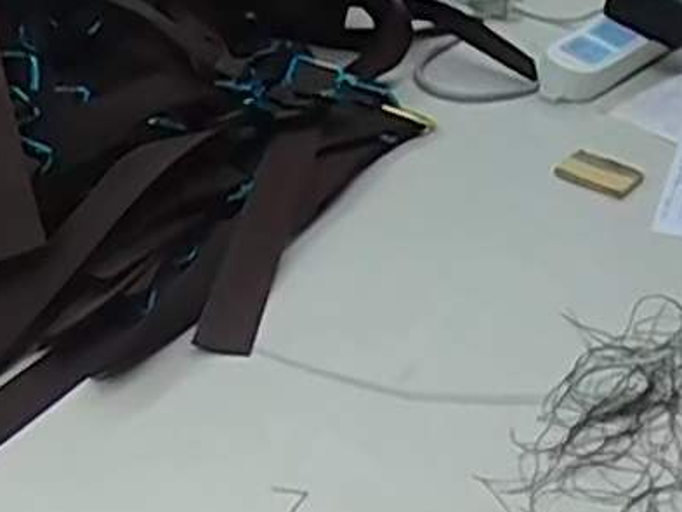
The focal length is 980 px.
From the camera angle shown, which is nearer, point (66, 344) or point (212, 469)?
point (212, 469)

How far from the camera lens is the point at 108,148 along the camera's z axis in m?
0.643

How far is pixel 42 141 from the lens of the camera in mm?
633

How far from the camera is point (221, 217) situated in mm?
647

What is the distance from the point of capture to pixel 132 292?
0.586m

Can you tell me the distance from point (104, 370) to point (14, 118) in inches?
6.84

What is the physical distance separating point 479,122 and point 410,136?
0.188 feet

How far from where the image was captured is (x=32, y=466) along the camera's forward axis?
1.615 feet

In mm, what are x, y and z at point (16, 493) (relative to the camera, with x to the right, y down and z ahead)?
(-159, 116, 478)

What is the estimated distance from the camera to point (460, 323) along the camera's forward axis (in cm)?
59.5

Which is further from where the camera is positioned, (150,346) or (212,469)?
(150,346)

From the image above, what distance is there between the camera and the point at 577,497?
18.26 inches

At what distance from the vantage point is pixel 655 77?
840 millimetres

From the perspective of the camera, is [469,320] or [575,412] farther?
[469,320]

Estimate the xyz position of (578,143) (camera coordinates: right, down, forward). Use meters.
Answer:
(0.181, -0.086, 0.749)

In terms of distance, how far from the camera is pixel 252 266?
608 mm

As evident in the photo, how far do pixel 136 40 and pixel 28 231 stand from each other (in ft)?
0.611

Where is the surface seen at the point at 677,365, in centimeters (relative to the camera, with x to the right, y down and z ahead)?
(18.4, 6.0, 53.6)

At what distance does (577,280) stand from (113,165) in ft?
1.015

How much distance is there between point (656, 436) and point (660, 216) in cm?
22.3

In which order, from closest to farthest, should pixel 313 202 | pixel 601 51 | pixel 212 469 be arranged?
pixel 212 469, pixel 313 202, pixel 601 51

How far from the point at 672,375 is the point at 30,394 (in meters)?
0.352

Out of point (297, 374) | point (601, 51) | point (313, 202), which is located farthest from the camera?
point (601, 51)
